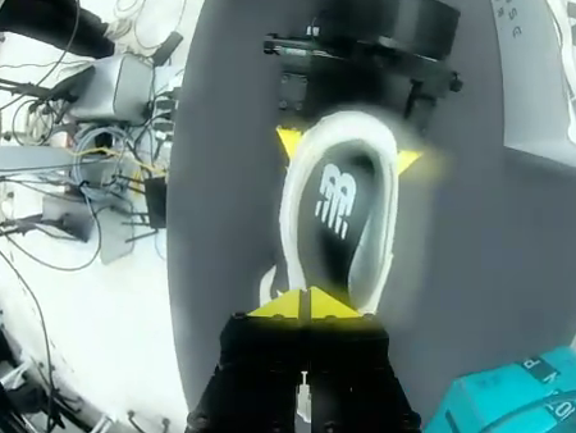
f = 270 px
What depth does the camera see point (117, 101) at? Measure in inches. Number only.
28.8
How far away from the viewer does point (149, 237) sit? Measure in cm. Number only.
101.9
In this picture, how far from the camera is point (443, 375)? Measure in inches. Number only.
11.3
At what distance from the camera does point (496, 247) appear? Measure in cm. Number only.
24.7
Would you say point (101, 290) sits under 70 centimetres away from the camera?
no
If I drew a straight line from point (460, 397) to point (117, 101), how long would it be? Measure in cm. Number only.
114.6
